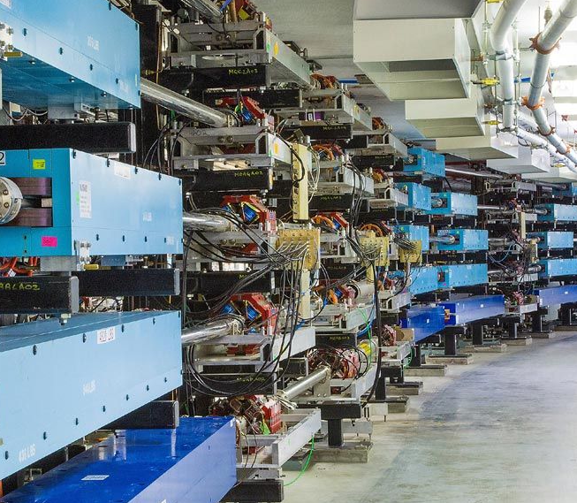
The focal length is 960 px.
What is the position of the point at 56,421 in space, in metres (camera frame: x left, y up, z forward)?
(0.57, -0.42, 2.39)

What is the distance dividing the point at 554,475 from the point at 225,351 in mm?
2863

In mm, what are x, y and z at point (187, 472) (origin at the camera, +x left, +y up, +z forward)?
(364, -800, 3490)

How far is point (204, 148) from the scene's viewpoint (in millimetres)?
5001

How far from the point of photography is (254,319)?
16.4 ft

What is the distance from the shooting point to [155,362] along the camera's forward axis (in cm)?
323

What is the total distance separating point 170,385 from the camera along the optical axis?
11.2 ft

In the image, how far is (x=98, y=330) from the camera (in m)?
2.68

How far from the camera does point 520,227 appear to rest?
49.4 ft

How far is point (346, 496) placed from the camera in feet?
20.3

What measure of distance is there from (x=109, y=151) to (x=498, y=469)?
4721 millimetres

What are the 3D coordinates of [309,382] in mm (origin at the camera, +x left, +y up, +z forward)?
(-146, -898, 6600)

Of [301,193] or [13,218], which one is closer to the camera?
[13,218]

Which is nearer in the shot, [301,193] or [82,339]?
[82,339]

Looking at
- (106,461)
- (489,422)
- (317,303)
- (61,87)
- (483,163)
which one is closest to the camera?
(61,87)

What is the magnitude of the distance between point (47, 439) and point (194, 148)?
278 cm

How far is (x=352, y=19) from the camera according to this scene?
6.75m

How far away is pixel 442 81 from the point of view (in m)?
6.52

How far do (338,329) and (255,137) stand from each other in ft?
7.74

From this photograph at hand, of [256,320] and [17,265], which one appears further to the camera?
[256,320]

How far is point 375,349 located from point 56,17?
6.25 meters

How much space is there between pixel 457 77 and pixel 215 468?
337 centimetres

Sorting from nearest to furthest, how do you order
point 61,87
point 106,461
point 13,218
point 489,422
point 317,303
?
point 13,218 → point 61,87 → point 106,461 → point 317,303 → point 489,422
